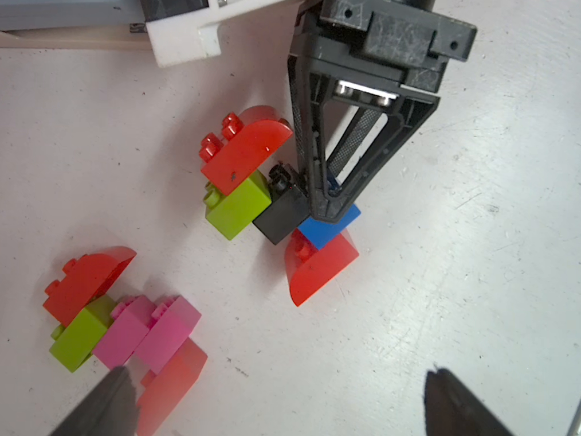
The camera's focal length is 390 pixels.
> How big is the gap between the gripper tips and the lime green brick near 233,210? In millimetres, please. Just the number.
116
